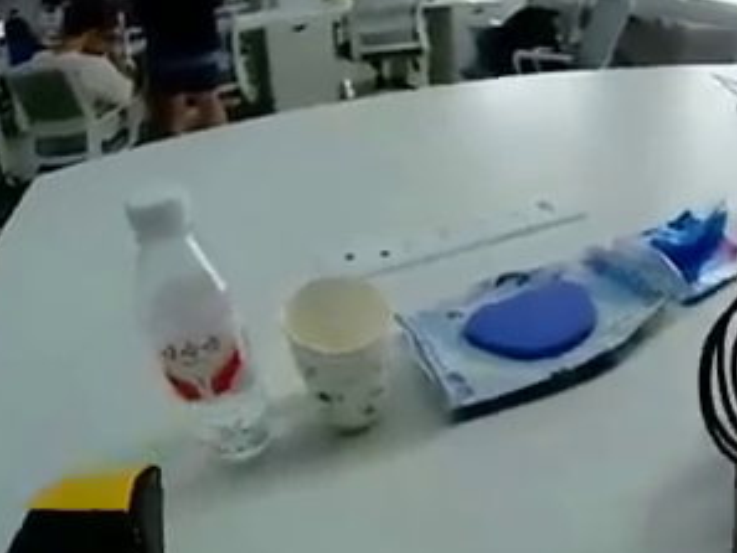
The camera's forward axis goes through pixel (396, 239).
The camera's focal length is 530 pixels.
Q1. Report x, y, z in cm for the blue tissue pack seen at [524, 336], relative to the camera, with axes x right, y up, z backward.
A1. (6.8, -6.5, -37.9)

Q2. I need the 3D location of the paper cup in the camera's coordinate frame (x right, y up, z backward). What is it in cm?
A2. (-5.9, -4.4, -33.0)

